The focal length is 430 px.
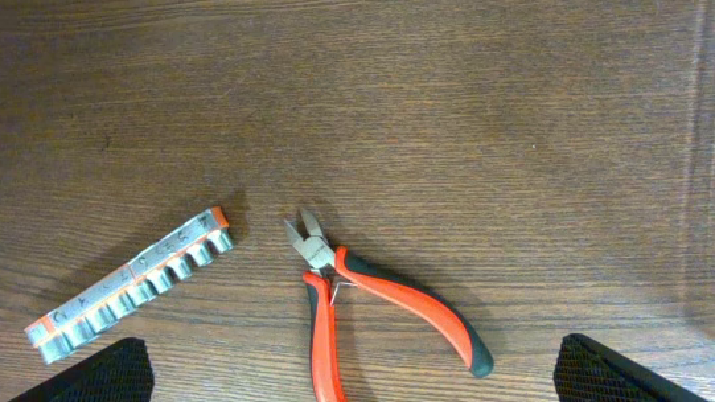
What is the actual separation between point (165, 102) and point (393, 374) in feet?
0.616

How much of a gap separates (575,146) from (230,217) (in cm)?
16.9

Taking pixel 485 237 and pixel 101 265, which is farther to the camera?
pixel 101 265

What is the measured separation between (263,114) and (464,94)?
0.336 ft

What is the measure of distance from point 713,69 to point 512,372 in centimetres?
15.6

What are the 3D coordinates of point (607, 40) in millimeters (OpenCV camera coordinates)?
(113, -73, 195)

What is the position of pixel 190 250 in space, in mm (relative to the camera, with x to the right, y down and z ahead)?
(-81, 24, 208)

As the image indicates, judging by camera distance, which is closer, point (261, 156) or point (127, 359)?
point (127, 359)

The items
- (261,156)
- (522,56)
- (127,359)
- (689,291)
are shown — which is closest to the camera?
(127,359)

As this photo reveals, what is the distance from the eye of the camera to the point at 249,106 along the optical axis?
0.228 meters

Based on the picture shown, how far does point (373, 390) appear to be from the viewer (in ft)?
0.639

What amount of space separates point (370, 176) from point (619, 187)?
0.110m

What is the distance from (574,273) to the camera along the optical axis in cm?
18.4

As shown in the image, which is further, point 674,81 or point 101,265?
point 101,265

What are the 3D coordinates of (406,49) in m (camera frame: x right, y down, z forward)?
(0.024, -0.075, 0.214)

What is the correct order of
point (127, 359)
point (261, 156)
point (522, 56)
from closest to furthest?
1. point (127, 359)
2. point (522, 56)
3. point (261, 156)

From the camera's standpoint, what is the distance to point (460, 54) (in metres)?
0.208

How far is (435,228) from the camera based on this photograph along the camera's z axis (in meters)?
0.199

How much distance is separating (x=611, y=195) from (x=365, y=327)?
12.4cm

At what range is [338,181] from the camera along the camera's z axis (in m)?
0.212

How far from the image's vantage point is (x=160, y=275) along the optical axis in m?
0.210

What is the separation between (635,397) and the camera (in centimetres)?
6.9

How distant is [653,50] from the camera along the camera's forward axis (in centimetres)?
19.0
